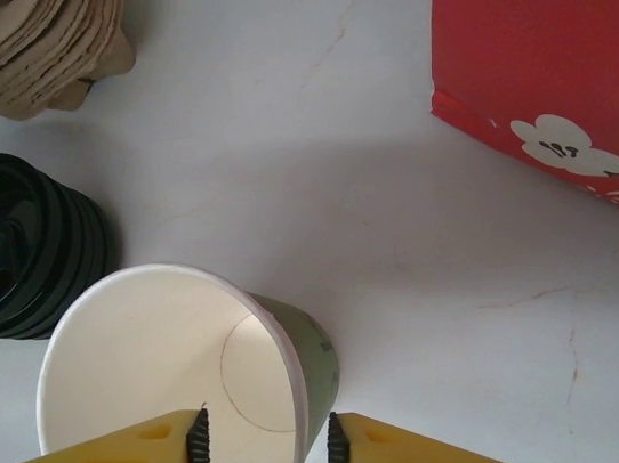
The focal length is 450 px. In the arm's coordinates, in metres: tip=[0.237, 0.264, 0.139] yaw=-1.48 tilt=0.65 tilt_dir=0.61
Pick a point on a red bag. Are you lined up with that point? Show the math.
Red bag: at (532, 73)
Spot straight below the gripper: (295, 415)
Error right in the picture: about 0.059 m
Error up in the picture: about 0.089 m
Picture right, in the arm's axes = (cos(yaw), sin(yaw)) = (cos(-1.48), sin(-1.48)) = (0.091, -0.996)
Picture up, in the arm's axes = (-sin(yaw), cos(yaw)) = (0.996, 0.091)
Move = error right * picture right + error up * picture up = 0.059 * (0.091, -0.996) + 0.089 * (0.996, 0.091) = (0.094, -0.051) m
Goal = tip + move = (0.237, 0.264) + (0.094, -0.051) = (0.331, 0.213) m
Distance to move = sqrt(0.094^2 + (-0.051)^2) = 0.107 m
Lined up (within 0.02 m)? 0.107 >= 0.02, so no
